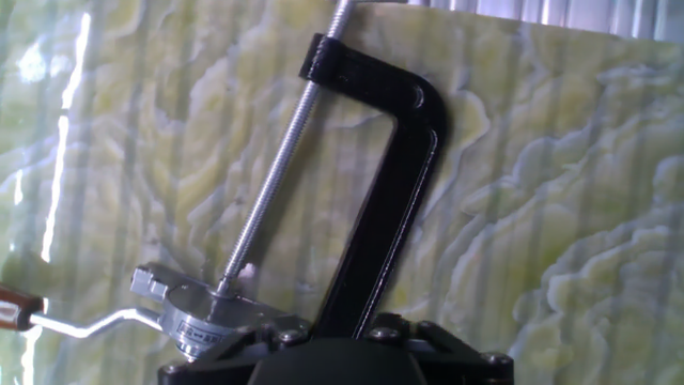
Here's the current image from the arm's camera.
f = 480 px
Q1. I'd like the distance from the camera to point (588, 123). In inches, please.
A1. ~16.6 in

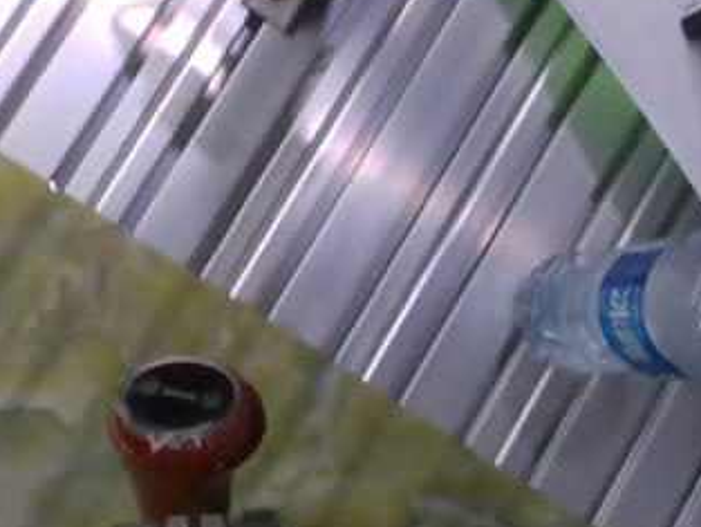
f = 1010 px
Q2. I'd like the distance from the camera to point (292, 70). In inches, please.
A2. ~20.3 in

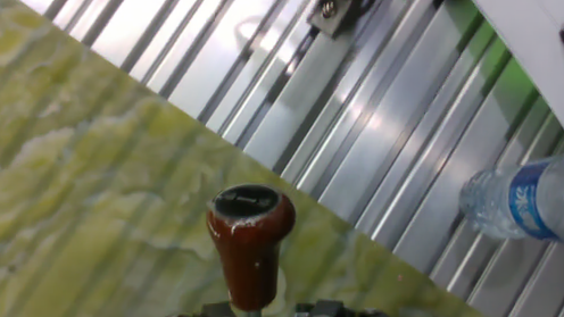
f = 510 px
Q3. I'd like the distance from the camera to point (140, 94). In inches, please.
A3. ~17.6 in

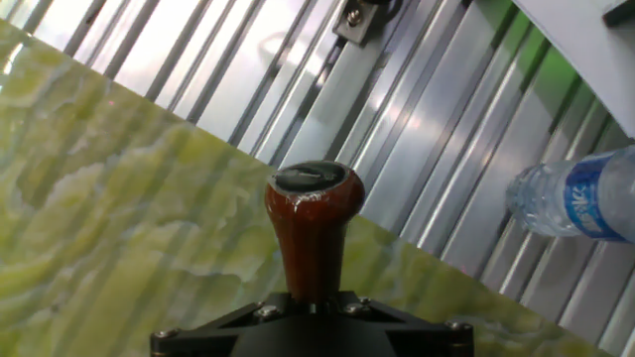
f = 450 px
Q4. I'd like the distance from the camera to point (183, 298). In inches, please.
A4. ~14.6 in

